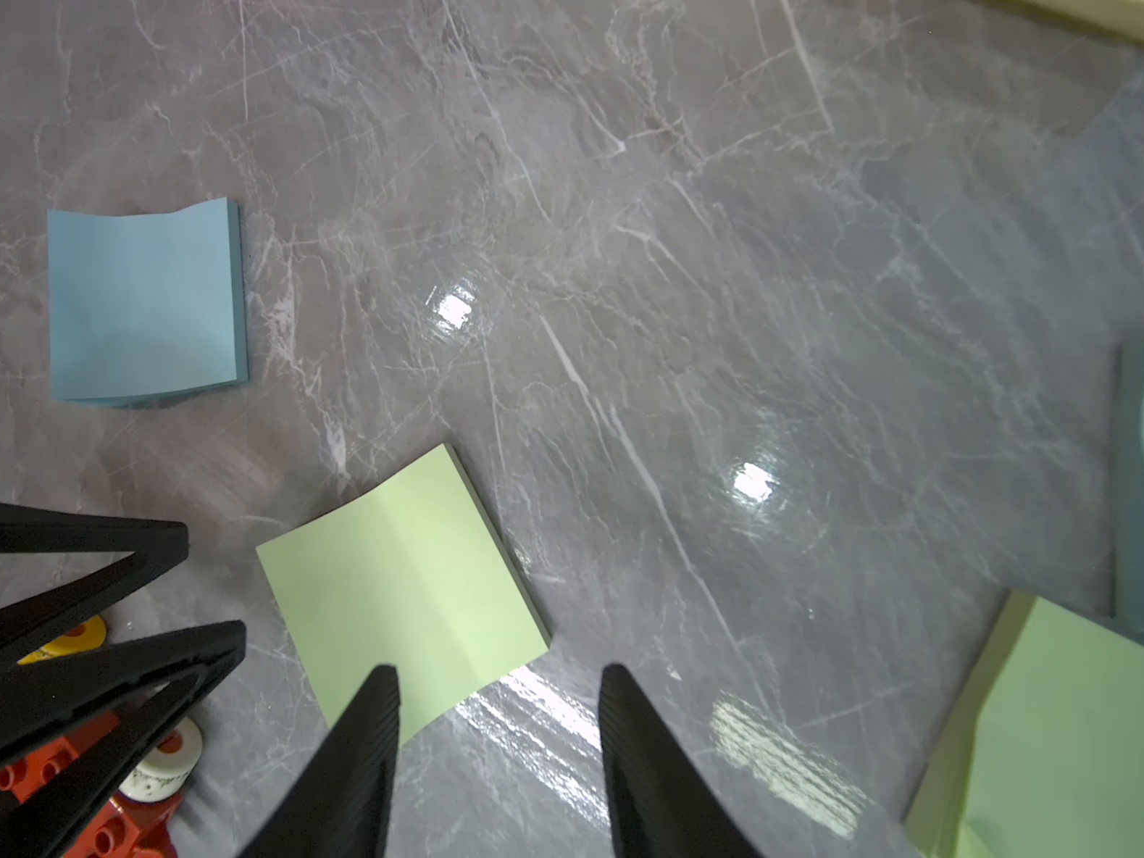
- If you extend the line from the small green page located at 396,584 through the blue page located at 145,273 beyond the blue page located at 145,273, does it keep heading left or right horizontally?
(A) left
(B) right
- A
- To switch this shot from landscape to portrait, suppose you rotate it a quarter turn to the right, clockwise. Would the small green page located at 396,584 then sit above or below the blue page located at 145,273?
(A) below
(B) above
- A
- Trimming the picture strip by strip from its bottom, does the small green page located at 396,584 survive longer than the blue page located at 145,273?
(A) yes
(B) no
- B
